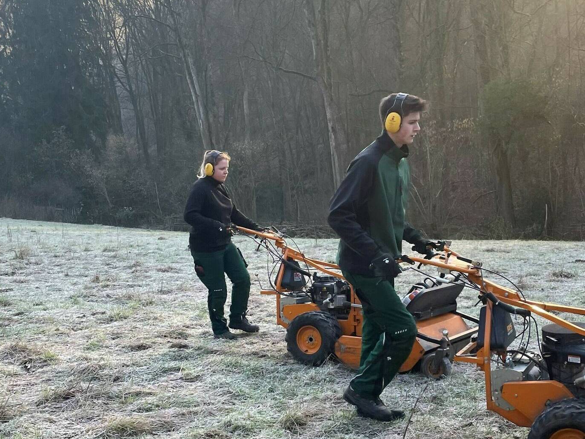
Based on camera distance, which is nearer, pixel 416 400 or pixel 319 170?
pixel 416 400

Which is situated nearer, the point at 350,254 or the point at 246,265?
the point at 350,254

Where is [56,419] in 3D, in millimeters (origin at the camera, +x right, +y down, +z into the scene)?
(-1643, 1396, 4708)

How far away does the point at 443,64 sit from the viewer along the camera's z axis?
24428mm

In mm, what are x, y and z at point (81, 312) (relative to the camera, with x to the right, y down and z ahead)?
(-2589, 1139, 8294)

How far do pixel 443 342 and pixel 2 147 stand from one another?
127ft

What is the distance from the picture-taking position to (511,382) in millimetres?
3618

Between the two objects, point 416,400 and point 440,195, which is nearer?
point 416,400

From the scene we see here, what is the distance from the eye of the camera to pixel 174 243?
15703 millimetres

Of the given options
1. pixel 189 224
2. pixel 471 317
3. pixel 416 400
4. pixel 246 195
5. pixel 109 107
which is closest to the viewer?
pixel 416 400

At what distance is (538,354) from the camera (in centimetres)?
377

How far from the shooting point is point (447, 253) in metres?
4.42

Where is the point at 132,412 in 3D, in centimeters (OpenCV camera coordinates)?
(-114, 138, 481)

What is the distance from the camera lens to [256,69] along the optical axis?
36547 mm

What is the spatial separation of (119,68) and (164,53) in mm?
14327

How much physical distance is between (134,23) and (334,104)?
20089 millimetres

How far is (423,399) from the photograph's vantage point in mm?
4808

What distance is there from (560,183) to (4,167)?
101 feet

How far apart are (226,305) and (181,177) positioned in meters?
28.9

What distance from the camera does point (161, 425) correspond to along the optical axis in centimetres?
455

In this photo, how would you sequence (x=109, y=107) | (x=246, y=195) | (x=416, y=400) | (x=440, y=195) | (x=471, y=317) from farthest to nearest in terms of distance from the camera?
(x=109, y=107), (x=246, y=195), (x=440, y=195), (x=471, y=317), (x=416, y=400)

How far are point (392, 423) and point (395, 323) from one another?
690mm

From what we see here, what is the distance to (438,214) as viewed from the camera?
2266 cm
